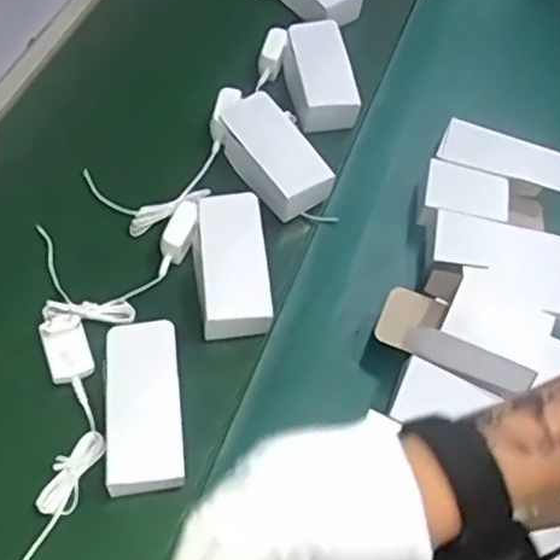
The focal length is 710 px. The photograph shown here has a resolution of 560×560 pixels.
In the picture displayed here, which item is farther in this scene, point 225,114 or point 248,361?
point 225,114

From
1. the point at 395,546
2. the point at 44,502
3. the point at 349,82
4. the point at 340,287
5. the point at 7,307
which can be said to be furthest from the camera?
the point at 349,82

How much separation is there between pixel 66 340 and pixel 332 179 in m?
0.321

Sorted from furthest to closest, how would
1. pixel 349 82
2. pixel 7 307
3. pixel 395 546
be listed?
pixel 349 82 > pixel 7 307 > pixel 395 546

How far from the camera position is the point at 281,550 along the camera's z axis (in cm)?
28.7

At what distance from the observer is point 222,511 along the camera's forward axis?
12.21 inches

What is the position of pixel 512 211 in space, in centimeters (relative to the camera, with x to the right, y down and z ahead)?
(26.0, -7.7, 79.9)

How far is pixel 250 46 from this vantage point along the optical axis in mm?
929

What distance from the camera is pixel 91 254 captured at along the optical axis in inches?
29.21

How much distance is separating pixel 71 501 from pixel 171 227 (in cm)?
28.3

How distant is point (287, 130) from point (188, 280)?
20.2cm

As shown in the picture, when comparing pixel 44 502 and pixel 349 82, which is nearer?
pixel 44 502

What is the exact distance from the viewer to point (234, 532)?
300 mm

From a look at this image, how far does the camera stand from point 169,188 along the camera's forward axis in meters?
0.798

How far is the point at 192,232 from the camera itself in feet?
2.388

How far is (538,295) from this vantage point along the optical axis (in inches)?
26.83

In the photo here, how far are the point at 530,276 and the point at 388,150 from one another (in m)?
0.240

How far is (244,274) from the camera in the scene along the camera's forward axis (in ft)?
2.340

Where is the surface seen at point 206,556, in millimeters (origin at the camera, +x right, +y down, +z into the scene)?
(-32, 119, 307)

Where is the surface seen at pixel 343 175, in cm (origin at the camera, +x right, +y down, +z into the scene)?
(7.1, -11.8, 79.5)

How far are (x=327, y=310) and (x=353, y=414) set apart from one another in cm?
10.6

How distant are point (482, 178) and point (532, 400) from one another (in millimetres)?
485

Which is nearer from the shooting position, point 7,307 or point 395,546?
point 395,546
